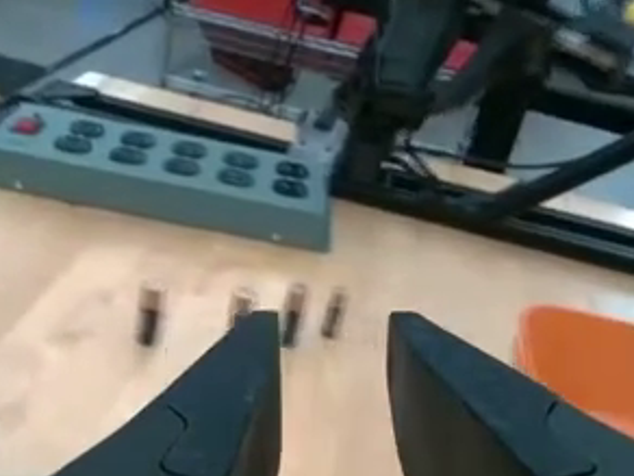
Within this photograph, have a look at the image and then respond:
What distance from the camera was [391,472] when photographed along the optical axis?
45.2cm

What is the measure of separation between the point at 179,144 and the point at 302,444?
0.364 meters

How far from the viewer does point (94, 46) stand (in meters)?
3.732

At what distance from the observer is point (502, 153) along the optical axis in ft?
3.908

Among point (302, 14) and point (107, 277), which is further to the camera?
point (302, 14)

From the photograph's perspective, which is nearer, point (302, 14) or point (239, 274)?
point (239, 274)

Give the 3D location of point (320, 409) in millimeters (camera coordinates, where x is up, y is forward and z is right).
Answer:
(-118, 487, 1)

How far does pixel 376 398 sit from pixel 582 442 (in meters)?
0.453

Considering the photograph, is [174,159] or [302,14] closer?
[174,159]

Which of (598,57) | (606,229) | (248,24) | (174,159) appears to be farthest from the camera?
(248,24)

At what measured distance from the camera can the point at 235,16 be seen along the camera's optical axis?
2851 mm

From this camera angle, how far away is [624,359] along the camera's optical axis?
52.7 cm

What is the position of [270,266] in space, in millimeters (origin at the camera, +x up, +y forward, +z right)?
(-25, 630, -43)

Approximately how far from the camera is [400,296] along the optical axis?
0.633 m

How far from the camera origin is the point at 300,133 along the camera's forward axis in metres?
0.850

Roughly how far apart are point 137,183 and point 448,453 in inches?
23.29

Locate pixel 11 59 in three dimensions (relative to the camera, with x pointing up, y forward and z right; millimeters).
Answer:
(871, 3325, -1495)

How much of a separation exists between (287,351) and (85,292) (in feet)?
0.540

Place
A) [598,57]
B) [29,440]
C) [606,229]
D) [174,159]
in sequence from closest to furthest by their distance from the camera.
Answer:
1. [29,440]
2. [598,57]
3. [174,159]
4. [606,229]

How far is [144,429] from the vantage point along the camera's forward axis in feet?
0.218

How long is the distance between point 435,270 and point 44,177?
0.379 meters

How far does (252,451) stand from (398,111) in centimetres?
64.7

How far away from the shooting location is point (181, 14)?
295.2 centimetres
